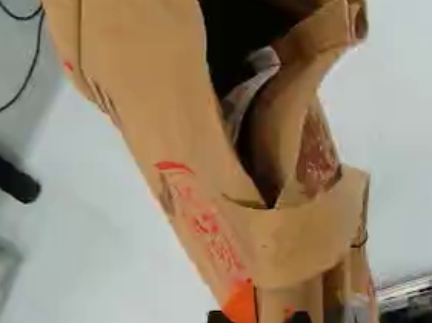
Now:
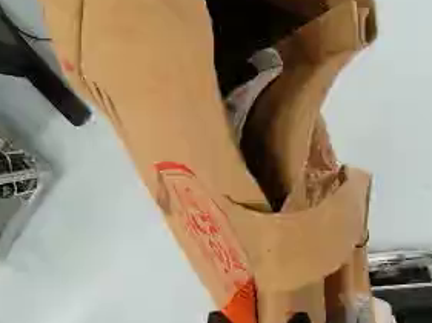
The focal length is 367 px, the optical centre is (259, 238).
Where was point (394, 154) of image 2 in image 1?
[396, 158]
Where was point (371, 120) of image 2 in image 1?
[358, 124]
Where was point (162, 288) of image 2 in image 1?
out of view
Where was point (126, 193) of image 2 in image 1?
[96, 267]
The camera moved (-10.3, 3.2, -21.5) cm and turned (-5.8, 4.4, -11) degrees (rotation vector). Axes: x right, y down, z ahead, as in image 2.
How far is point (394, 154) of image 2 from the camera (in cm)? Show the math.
Same point in image 1: (396, 158)
Lens distortion: small
Corrected for the turn = (396, 158) rotated by (5.8, -4.4, 11) degrees = (384, 146)
Shift in x = 384 - 394 = -10 px
Pixels from centre = 384 - 259 = 125 px
Depth = (focal length * move right - pixels from centre * move ahead) / shift = (367 * (-10.3) - 125 * (-21.5)) / (-10) = (-3780.1 - (-2687.5)) / (-10) = -1092.6 / (-10) = 109.3 cm
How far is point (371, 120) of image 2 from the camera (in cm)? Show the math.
Same point in image 1: (358, 124)
Lens distortion: small
Corrected for the turn = (358, 124) rotated by (5.8, -4.4, 11) degrees = (355, 104)
Shift in x = 355 - 371 = -16 px
Pixels from centre = 355 - 259 = 96 px
Depth = (focal length * move right - pixels from centre * move ahead) / shift = (367 * (-10.3) - 96 * (-21.5)) / (-16) = (-3780.1 - (-2064)) / (-16) = -1716.1 / (-16) = 107.3 cm
